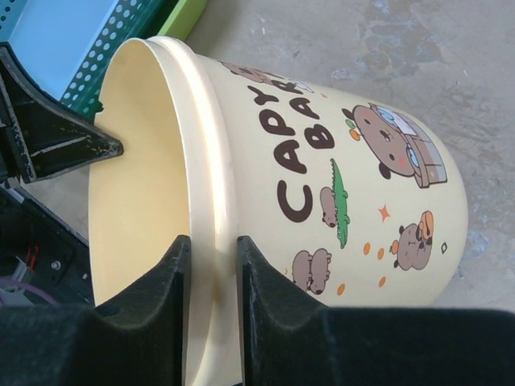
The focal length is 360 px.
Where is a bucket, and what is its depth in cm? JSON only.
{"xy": [277, 159], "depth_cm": 16.3}
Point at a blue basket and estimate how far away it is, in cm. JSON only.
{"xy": [66, 35], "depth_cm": 51.7}
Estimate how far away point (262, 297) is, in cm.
8.4
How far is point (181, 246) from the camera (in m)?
0.13
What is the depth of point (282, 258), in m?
0.16
